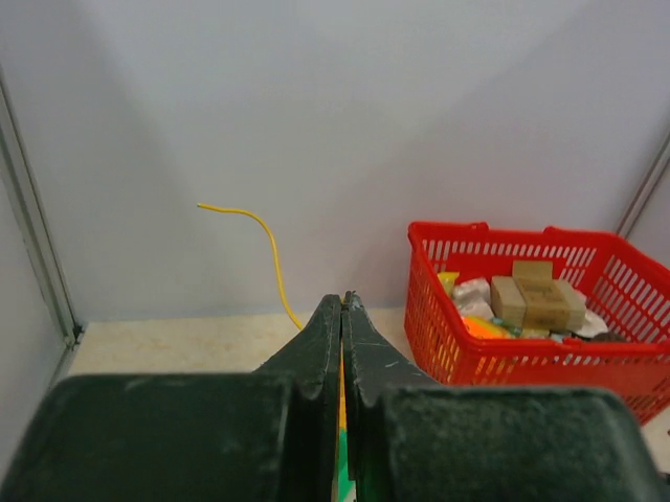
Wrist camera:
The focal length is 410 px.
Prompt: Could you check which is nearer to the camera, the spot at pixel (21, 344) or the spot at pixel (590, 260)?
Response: the spot at pixel (21, 344)

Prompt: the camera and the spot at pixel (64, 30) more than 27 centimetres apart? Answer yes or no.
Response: yes

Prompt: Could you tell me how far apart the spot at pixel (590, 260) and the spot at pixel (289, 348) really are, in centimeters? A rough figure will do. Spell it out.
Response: ninety-one centimetres

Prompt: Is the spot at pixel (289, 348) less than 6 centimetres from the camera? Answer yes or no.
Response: no

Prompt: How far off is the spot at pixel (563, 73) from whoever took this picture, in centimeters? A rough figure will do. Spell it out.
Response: seventy-two centimetres

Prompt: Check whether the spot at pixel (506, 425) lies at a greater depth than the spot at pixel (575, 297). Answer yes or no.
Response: no

